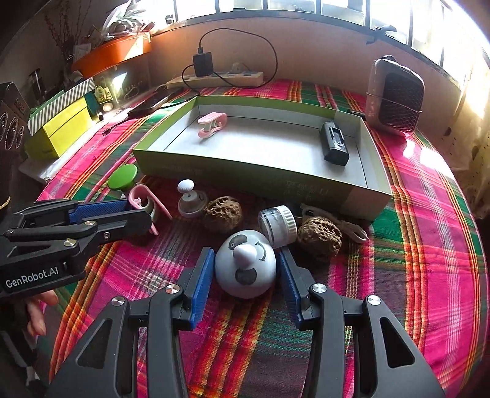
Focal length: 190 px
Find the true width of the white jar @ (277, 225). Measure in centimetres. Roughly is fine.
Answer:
approx. 2 cm
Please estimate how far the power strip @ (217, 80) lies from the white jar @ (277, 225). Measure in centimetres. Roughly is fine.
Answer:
approx. 42 cm
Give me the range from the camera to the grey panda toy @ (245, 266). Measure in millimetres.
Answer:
approx. 102 mm
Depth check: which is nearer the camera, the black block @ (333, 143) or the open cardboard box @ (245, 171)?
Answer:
the open cardboard box
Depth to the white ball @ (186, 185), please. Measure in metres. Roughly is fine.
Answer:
approx. 0.13 m
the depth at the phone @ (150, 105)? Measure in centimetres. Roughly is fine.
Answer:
approx. 31 cm
